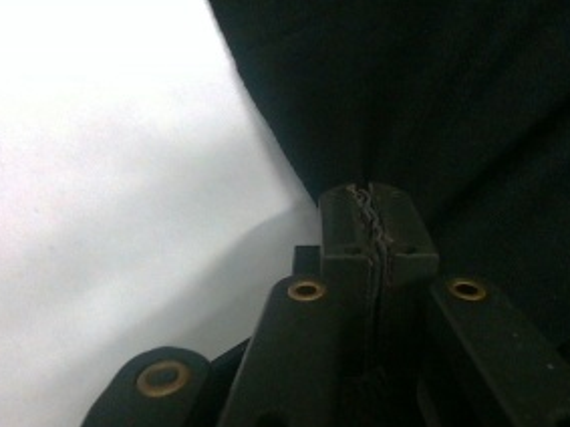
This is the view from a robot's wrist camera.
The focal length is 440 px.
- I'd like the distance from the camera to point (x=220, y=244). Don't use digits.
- Fourteen centimetres
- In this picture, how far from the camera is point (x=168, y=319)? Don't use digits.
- Thirteen centimetres
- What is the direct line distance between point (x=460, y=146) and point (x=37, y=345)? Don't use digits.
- Fourteen centimetres
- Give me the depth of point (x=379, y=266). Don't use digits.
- Eight centimetres
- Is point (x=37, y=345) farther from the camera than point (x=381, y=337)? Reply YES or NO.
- YES
